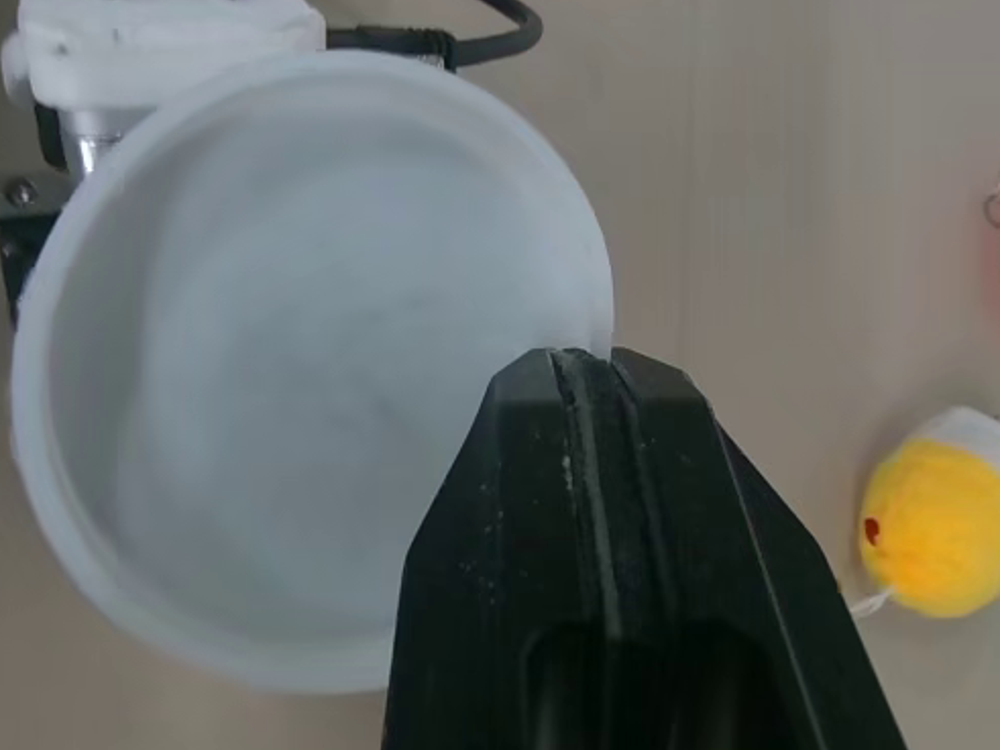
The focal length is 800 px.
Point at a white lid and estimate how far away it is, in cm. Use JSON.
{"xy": [290, 402], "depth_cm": 10.0}
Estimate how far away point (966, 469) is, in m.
0.30
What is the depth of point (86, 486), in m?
0.08
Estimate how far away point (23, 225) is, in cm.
17.4
